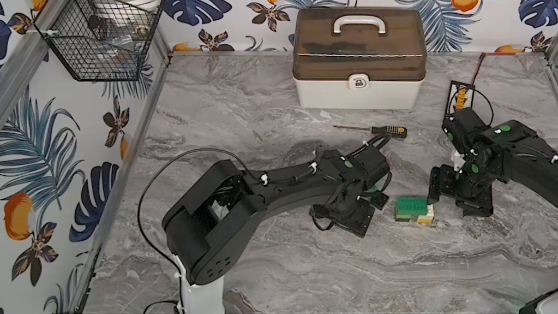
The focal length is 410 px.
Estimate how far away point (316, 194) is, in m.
0.607
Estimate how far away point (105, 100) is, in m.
0.985
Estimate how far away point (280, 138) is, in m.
1.050
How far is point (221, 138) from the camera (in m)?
1.049
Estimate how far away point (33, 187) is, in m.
0.734
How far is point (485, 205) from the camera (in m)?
0.751
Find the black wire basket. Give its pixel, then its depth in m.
(102, 22), 0.959 m
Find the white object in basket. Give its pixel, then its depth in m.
(137, 1), 0.817 m
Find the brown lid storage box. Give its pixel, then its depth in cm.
(343, 58), 94.5 cm
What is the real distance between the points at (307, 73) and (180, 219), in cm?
54.0
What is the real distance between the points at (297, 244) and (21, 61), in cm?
61.3
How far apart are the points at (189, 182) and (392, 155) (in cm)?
49.4
